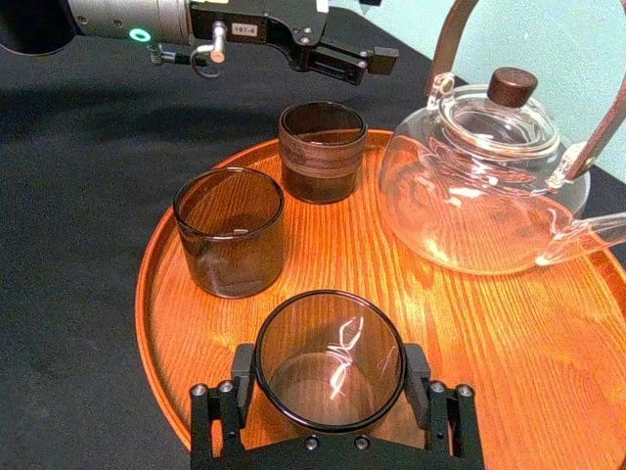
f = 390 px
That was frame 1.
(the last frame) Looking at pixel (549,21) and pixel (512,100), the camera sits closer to pixel (512,100).
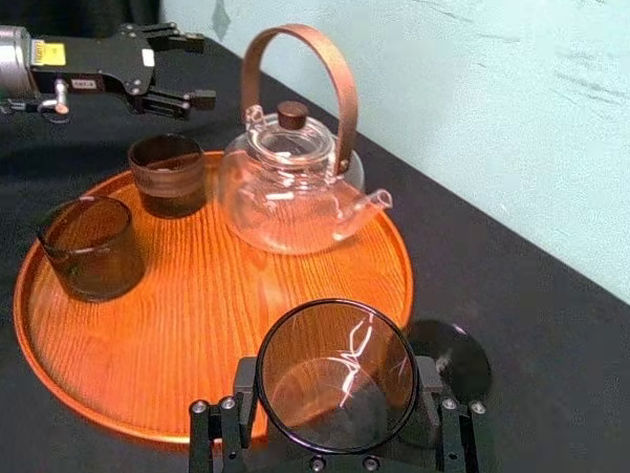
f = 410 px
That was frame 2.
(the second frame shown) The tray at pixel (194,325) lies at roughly thirty-three centimetres from the camera.
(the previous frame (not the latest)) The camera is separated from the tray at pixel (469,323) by twenty-five centimetres.
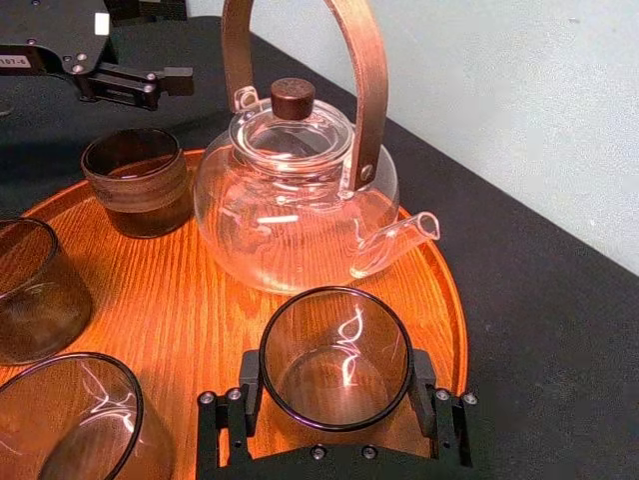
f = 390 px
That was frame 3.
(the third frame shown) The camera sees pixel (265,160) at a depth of twenty-three centimetres.
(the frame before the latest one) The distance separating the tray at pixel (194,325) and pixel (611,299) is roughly thirty-eight centimetres.
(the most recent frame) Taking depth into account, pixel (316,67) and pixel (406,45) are eighteen centimetres apart.
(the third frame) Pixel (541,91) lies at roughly thirty-one centimetres from the camera.
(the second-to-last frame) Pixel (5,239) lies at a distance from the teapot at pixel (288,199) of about twenty-seven centimetres.
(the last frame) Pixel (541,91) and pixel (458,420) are twenty-seven centimetres apart.
